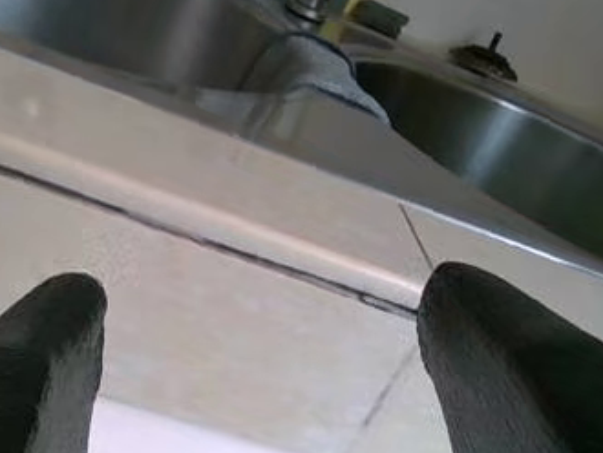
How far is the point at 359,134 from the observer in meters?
0.410

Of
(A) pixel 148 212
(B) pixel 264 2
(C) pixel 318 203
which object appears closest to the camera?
(A) pixel 148 212

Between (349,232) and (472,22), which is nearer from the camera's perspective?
(349,232)

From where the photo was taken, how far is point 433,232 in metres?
0.300

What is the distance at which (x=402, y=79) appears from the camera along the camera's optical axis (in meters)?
0.697

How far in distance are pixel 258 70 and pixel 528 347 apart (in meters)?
0.516

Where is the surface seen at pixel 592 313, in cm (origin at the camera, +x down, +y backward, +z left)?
(3.3, -29.6, -10.9)

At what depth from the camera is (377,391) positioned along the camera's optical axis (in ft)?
0.852

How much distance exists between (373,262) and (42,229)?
107mm

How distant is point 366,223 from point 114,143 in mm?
96

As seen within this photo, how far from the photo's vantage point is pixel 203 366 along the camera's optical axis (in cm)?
24.9

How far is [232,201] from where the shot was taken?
241 mm

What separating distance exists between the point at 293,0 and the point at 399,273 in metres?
0.473

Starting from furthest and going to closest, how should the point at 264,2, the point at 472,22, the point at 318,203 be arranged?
1. the point at 472,22
2. the point at 264,2
3. the point at 318,203

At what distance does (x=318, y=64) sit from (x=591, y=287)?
266 mm

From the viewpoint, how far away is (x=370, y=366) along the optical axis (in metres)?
0.254

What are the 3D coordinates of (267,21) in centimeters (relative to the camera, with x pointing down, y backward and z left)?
(-16.9, -61.4, 2.9)

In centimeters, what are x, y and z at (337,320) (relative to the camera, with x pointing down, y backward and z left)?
(3.1, -24.3, -1.1)

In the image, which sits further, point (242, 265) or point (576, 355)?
point (242, 265)

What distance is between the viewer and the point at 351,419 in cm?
26.6

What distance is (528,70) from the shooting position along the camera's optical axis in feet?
2.784

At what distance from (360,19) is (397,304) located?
55.3 cm

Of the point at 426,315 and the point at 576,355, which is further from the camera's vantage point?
the point at 426,315
